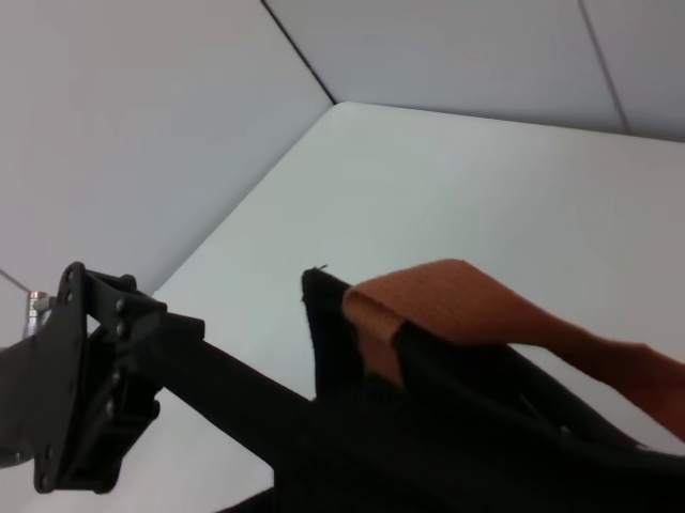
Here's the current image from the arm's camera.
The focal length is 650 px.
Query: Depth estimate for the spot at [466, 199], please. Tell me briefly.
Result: Looks like 568 mm.
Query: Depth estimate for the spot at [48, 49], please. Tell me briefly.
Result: Looks like 643 mm.
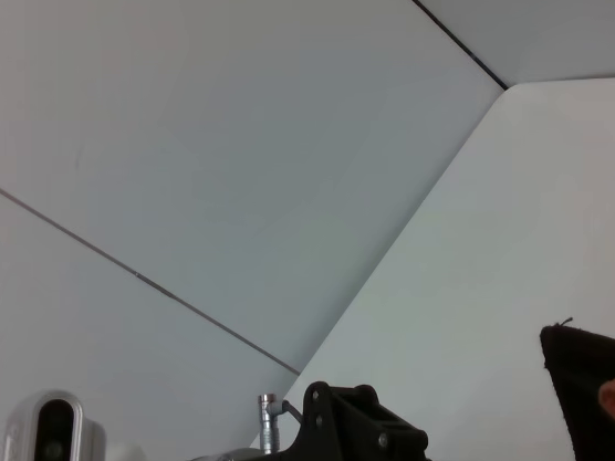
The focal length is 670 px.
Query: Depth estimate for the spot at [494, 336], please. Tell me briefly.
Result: Looks like 552 mm.
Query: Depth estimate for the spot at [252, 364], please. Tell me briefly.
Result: Looks like 747 mm.
